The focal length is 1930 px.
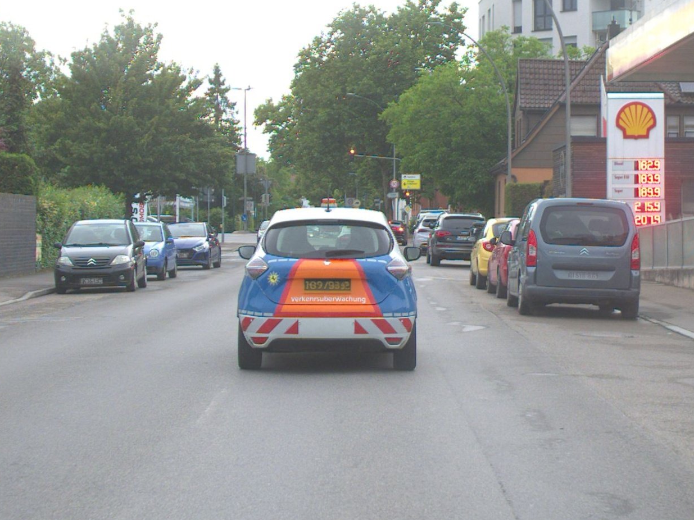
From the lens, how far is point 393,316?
17429 mm

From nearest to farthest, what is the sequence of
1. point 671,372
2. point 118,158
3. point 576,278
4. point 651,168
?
point 671,372
point 576,278
point 651,168
point 118,158

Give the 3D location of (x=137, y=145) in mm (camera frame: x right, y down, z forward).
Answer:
(-7649, -4186, 70486)

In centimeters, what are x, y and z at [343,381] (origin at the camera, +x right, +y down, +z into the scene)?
(-4, 109, 1739)

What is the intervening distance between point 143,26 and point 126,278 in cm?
3609

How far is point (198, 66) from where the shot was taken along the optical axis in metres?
71.6

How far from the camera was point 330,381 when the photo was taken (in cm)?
1739

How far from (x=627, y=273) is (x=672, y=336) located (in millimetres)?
3540

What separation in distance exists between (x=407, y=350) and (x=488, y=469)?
236 inches

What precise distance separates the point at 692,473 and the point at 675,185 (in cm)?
4650

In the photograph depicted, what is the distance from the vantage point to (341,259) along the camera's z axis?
1757 centimetres

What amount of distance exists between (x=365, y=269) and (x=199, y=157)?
5514cm

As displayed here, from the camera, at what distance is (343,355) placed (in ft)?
57.4

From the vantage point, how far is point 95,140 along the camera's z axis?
7110 centimetres

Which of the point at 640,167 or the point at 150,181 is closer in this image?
the point at 640,167

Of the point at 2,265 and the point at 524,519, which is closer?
the point at 524,519

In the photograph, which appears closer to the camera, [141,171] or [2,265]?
[2,265]

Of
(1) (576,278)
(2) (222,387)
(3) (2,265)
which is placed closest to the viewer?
(2) (222,387)

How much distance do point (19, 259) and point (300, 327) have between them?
27877 millimetres

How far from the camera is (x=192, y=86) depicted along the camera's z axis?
71672 millimetres

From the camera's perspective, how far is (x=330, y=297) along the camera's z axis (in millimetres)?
17386

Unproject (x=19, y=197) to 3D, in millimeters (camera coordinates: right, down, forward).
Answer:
(-7500, -1423, 44071)

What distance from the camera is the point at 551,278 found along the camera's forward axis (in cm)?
2813
